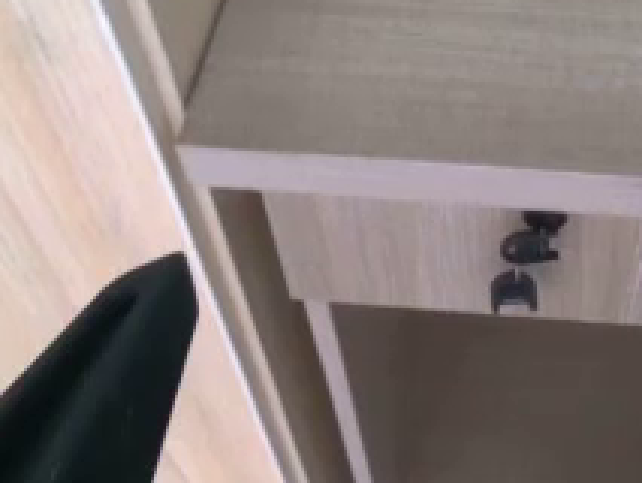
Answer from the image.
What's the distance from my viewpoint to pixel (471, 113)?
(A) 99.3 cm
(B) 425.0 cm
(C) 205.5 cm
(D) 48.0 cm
D
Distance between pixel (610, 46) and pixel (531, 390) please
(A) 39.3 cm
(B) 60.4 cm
B
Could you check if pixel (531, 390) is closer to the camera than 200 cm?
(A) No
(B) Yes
B
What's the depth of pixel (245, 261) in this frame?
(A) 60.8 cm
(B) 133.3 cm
A
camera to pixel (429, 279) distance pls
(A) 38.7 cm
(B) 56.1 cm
B
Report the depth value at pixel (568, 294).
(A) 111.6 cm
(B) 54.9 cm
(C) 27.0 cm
B
